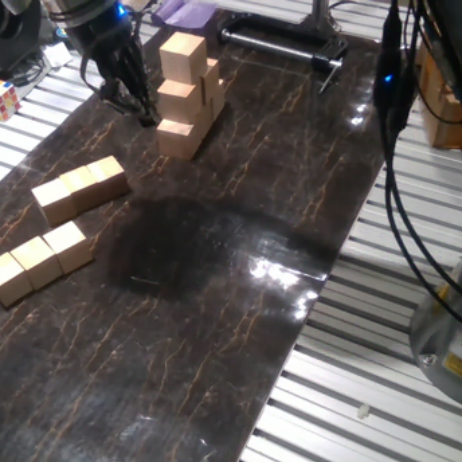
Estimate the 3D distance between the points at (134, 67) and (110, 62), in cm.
5.5
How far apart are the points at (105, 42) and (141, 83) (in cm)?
9.7
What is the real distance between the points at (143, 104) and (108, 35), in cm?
11.3
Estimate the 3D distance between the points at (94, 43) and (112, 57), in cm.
3.1
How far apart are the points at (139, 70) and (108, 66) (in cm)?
6.4
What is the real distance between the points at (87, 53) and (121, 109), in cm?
8.5
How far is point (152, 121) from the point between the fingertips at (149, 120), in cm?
1.6
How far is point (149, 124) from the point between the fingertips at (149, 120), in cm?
2.0
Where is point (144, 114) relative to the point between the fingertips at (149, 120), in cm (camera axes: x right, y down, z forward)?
-0.3, -0.1, -2.9
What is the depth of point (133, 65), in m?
0.781
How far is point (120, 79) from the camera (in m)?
0.755
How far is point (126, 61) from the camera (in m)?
0.754
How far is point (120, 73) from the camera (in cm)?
75.2
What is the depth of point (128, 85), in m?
0.780
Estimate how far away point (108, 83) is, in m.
0.737
